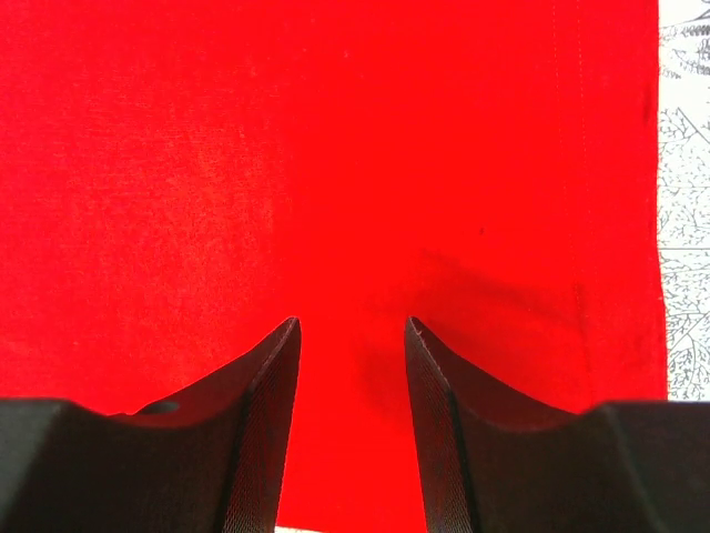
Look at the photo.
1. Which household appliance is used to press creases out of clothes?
An iron
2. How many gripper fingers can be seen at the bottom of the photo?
Two
3. between pixel x=551, y=98 and pixel x=138, y=426 which is further from camera
pixel x=551, y=98
4. Pixel x=340, y=460 or pixel x=571, y=69, which one's closer?
pixel x=571, y=69
5. Tell me how much more distant pixel x=315, y=429 is than pixel x=403, y=182. (Unit: meters)
0.046 m
6. How far away does the red cloth seen at x=333, y=144 sit from the point where this was shot in meters?
0.165 m
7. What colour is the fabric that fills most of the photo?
Bright red
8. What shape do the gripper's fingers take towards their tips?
Tapered, narrowing to a point
